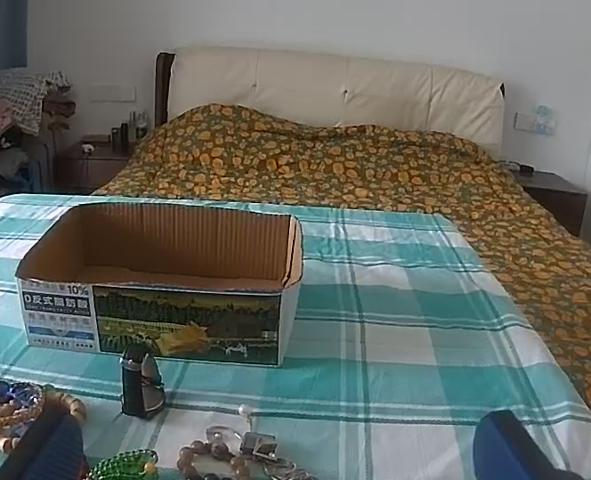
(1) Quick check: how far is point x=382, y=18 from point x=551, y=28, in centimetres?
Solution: About 95.5 centimetres
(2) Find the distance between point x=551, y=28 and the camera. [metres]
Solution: About 2.595 metres
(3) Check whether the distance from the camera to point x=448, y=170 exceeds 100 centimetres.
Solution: Yep
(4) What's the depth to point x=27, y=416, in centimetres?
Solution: About 39.6 centimetres
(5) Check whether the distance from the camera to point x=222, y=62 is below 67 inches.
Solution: Nope
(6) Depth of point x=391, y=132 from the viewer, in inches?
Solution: About 99.1 inches
